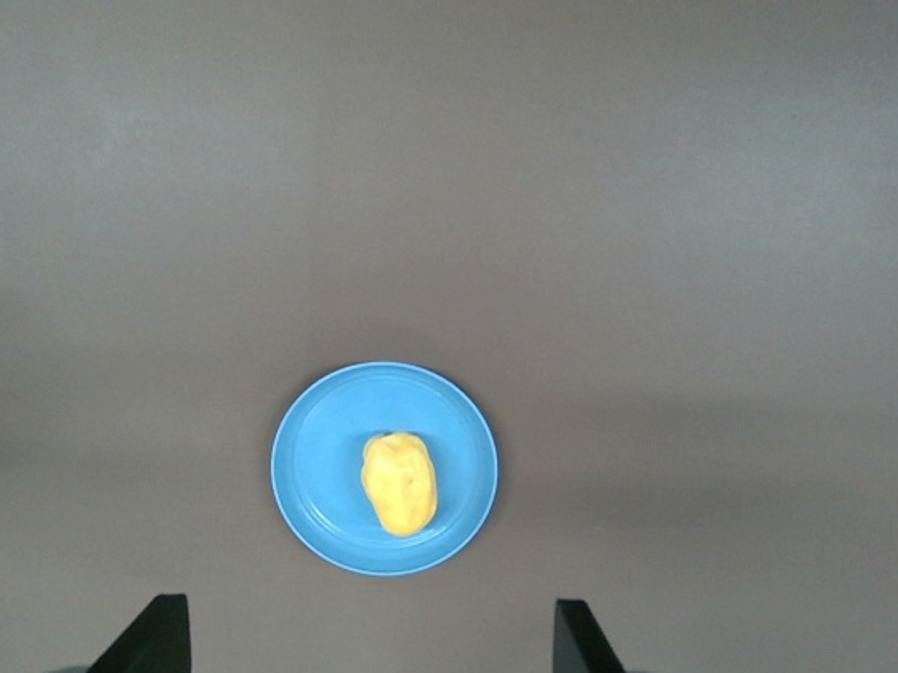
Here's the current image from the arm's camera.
Input: Compared to 0.1 m, is the plate at x=361, y=401 wider?
Output: yes
Input: how wide the yellow potato at x=398, y=473 is (m)?
Output: about 0.058 m
Input: How far is the yellow potato at x=398, y=473 from where the picture was taken (m)?
Output: about 0.509 m
Input: Along its longest axis, how long is the yellow potato at x=398, y=473 (m)?
Output: about 0.086 m
